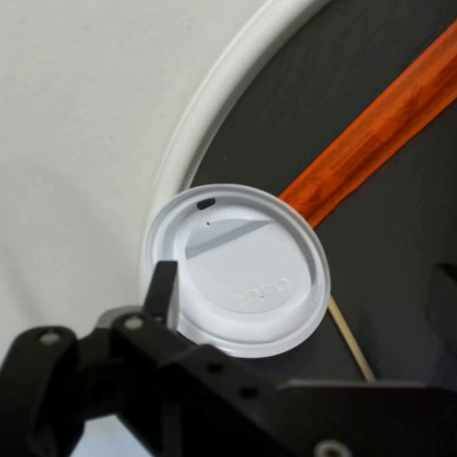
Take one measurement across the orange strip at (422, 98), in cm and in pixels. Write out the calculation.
Physical size ≈ 2.6 cm
Opposite edges: (400, 73), (438, 115)
Size in the image = √((438 − 400)² + (115 − 73)²) = 57 px
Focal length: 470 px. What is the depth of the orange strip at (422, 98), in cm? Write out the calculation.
Distance from the camera = focal length × physical size / size in the image = 470 × 2.6 / 57 = 21.4 cm
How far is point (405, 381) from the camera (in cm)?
26.9
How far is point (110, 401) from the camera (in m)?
0.116
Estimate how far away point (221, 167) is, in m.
0.233
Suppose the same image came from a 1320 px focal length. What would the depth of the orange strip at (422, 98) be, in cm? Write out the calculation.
Distance from the camera = focal length × physical size / size in the image = 1320 × 2.6 / 57 = 60.2 cm
